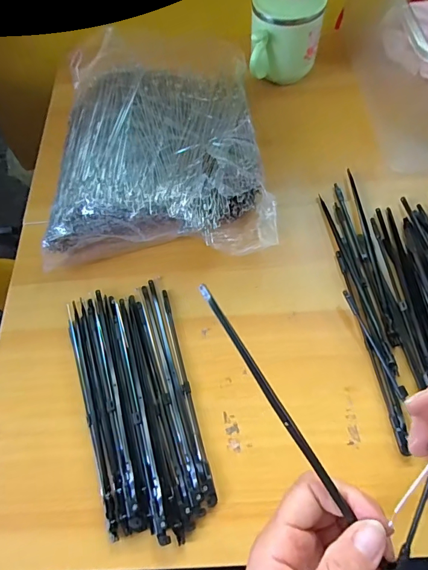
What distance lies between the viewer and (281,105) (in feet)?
1.56

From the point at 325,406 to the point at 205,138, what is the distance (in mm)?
259

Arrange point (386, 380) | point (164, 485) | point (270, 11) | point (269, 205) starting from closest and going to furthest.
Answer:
point (164, 485)
point (386, 380)
point (269, 205)
point (270, 11)

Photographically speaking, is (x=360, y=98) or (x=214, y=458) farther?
(x=360, y=98)

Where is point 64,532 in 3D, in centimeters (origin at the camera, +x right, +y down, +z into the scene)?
(-10.7, 17.7, 28.1)

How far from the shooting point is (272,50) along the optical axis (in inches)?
17.36

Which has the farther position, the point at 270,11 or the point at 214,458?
the point at 270,11

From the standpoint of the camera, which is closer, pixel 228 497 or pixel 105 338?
pixel 228 497

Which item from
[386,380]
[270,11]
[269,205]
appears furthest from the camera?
[270,11]

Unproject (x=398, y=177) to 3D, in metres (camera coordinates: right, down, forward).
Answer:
(0.191, -0.111, 0.406)

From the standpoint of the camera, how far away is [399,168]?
0.41 meters

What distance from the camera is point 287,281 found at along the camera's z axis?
0.36 metres

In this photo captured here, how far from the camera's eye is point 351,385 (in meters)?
0.32

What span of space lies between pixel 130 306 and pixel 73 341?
0.183 ft

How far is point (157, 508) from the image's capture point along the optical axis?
0.27m

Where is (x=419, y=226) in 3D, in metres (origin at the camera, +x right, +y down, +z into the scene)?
(0.194, -0.055, 0.370)

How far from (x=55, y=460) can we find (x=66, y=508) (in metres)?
0.04

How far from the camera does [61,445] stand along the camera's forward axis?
303 millimetres

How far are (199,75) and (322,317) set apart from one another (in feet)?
0.93

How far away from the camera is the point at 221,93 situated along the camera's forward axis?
1.333 ft

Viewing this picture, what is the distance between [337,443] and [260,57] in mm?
410

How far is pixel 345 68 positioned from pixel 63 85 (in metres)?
0.35

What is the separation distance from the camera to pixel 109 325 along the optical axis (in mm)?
342
